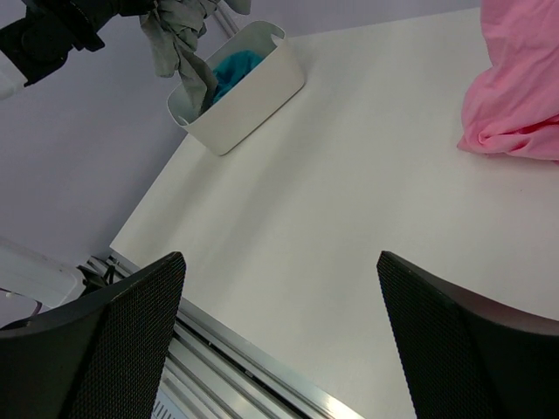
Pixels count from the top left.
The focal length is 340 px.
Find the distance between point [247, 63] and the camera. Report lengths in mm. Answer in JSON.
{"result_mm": 760}
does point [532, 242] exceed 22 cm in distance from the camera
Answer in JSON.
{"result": true}
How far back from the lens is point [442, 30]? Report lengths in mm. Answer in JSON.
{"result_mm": 633}
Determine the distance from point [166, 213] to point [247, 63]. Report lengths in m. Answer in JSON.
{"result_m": 0.384}
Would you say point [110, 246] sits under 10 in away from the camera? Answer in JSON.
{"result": false}
